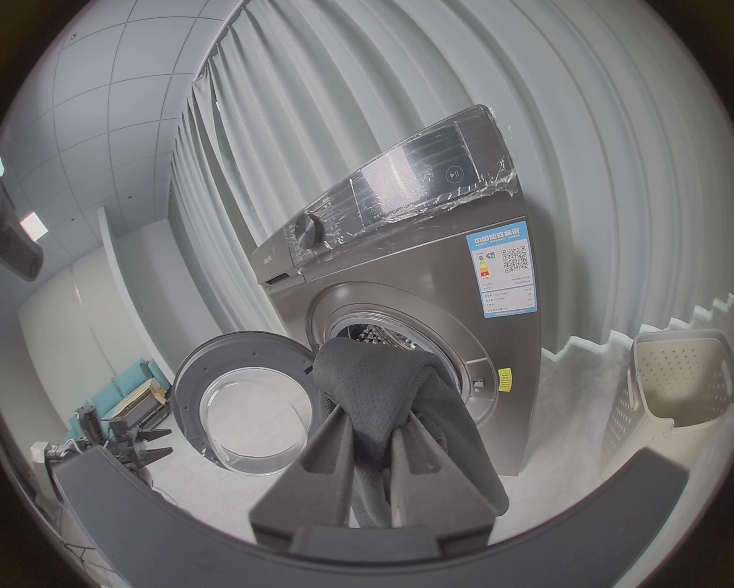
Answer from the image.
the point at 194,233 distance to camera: 1.819 m
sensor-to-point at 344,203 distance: 0.272 m
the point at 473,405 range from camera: 0.329 m
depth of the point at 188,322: 3.105 m
